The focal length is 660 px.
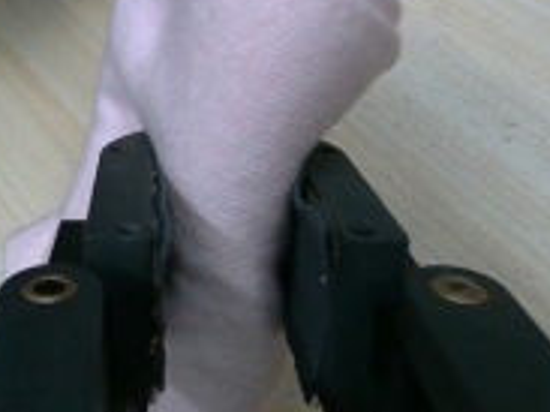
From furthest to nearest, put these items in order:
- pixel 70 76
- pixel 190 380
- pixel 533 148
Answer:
pixel 70 76, pixel 533 148, pixel 190 380

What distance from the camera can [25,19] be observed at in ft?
0.552

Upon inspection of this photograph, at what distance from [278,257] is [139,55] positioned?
0.034m

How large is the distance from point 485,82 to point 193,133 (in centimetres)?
8.4

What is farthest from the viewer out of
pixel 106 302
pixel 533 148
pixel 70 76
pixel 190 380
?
pixel 70 76

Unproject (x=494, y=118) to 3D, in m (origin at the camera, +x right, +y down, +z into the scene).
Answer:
(0.044, -0.018, 0.143)

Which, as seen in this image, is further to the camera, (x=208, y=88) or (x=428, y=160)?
(x=428, y=160)

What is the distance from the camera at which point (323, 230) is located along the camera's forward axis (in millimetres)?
78

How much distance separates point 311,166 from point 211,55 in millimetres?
22

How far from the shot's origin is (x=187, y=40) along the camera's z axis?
82 millimetres

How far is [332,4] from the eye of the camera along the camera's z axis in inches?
2.89

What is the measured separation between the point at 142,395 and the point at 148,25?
0.048m

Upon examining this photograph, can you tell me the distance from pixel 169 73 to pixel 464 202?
7.6 centimetres

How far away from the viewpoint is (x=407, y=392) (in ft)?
0.242

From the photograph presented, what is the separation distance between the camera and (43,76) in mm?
162

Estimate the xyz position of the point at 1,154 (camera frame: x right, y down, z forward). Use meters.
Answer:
(-0.069, -0.013, 0.157)

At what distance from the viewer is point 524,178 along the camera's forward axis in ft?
0.455

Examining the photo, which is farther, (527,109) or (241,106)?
(527,109)

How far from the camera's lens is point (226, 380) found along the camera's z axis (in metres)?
0.092

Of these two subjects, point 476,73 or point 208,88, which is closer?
point 208,88

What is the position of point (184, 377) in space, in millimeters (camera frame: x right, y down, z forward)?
(-13, 24, 92)

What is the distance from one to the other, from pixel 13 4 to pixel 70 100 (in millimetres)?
38

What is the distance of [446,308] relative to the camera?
70mm
